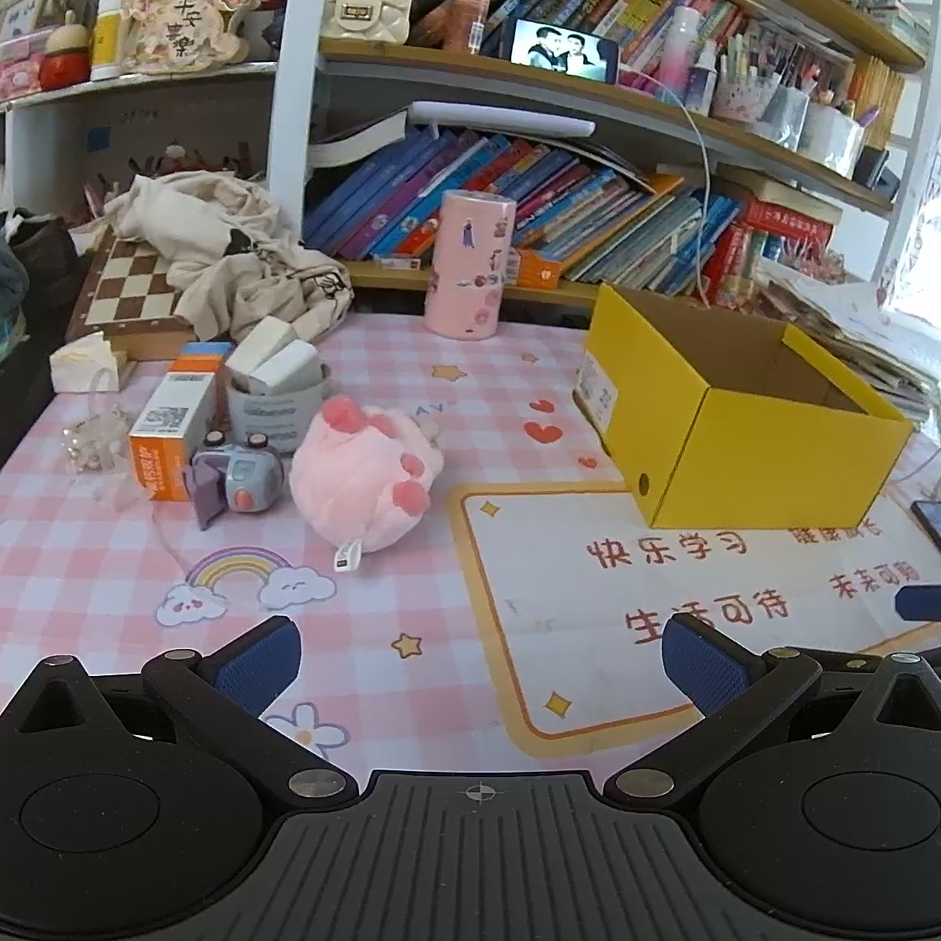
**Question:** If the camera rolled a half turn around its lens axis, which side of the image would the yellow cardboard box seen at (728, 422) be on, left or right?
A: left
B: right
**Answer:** A

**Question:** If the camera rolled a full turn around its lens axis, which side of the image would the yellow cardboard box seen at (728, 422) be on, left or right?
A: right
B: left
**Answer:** A

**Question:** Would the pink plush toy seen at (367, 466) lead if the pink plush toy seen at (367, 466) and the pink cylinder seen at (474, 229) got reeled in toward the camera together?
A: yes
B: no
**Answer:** A

